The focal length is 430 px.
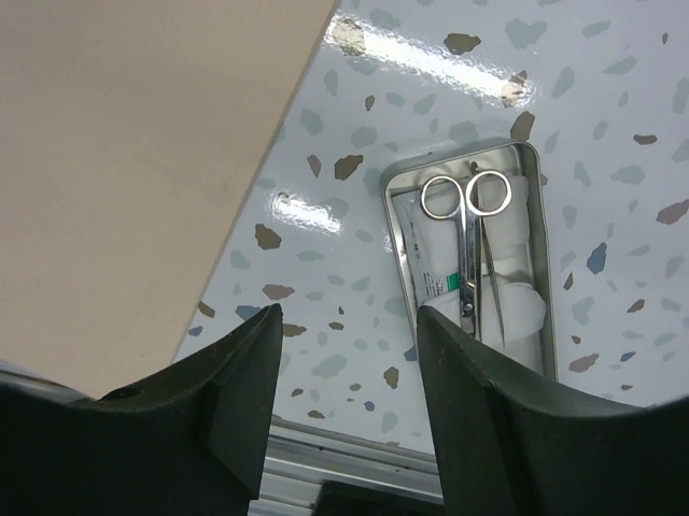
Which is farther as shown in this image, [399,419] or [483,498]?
[399,419]

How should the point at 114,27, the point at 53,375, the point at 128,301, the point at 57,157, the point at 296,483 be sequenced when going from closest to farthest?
the point at 114,27 < the point at 57,157 < the point at 128,301 < the point at 53,375 < the point at 296,483

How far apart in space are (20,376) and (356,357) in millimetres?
252

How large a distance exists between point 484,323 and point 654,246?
121 mm

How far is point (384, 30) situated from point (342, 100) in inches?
1.69

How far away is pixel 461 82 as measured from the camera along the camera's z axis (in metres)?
0.240

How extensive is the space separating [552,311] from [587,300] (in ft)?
0.081

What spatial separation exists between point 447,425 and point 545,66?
21.9cm

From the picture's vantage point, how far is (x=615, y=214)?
0.268 m

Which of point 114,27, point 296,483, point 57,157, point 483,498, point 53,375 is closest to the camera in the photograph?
point 483,498

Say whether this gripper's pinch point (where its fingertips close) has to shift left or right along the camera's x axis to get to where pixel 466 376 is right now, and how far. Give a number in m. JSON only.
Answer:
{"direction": "right", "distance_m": 0.025}

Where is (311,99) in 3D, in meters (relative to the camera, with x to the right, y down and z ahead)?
(-0.024, -0.095, 0.242)

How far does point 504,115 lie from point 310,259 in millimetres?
147

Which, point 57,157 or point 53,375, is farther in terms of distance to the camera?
point 53,375

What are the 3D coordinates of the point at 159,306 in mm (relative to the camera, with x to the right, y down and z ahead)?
(-133, 29, 290)

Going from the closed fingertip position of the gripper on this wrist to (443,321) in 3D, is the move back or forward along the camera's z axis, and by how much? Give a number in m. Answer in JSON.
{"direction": "back", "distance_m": 0.025}

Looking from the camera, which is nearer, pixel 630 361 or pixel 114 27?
pixel 114 27

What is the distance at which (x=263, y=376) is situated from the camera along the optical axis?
4.56 inches

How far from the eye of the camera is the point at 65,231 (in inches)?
10.62

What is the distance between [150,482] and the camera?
58mm

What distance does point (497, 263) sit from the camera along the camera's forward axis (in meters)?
0.275

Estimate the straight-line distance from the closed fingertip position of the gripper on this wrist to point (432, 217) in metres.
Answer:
0.124

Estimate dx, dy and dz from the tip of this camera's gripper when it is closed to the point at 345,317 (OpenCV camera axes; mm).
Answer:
(-4, 19, 146)

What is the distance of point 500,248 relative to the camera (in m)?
0.265

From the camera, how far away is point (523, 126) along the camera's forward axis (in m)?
0.248

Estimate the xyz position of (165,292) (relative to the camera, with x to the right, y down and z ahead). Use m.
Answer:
(-0.127, 0.019, 0.286)

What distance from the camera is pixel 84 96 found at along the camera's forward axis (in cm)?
24.0
